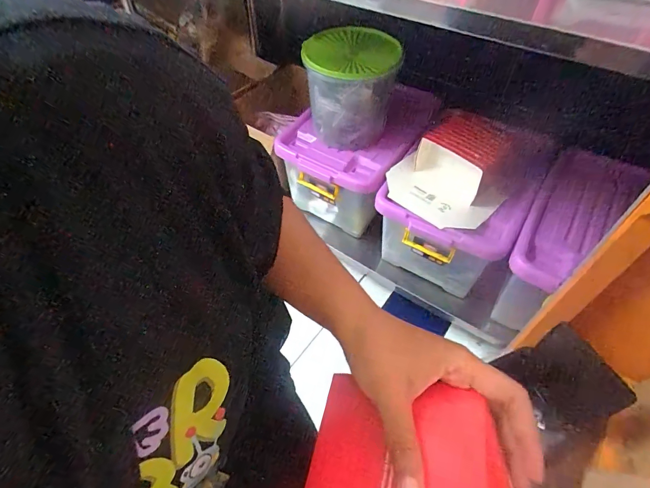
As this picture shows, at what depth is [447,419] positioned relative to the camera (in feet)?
0.82

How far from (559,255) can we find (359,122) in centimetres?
60.3

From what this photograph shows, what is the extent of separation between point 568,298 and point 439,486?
58.3 centimetres

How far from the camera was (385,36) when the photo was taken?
968mm

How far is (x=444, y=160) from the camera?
93.8 centimetres

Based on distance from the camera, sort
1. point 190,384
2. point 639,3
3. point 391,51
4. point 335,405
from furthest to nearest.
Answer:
1. point 391,51
2. point 639,3
3. point 335,405
4. point 190,384

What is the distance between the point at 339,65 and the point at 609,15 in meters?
0.53

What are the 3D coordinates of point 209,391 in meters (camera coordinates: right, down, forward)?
(-0.069, 0.087, 0.216)

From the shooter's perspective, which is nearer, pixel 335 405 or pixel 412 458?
pixel 412 458

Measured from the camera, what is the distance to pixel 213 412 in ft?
0.72

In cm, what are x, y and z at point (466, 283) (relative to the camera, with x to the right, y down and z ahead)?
(38.6, 10.8, 99.7)

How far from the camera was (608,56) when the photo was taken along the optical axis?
18.99 inches

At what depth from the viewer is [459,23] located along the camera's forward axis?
54.8cm

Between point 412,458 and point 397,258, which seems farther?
point 397,258

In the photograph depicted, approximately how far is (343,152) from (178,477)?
964 millimetres

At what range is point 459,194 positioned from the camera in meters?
0.93

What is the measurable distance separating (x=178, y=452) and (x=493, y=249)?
832 mm

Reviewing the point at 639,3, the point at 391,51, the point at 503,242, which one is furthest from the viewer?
the point at 391,51

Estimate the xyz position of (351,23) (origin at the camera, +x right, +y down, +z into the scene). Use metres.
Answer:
(0.072, -0.602, 1.001)

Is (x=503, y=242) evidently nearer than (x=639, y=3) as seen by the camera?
No

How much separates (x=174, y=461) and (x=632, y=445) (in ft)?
2.66

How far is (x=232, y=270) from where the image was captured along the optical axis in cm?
32.7

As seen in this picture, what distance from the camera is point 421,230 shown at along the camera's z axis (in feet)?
3.04
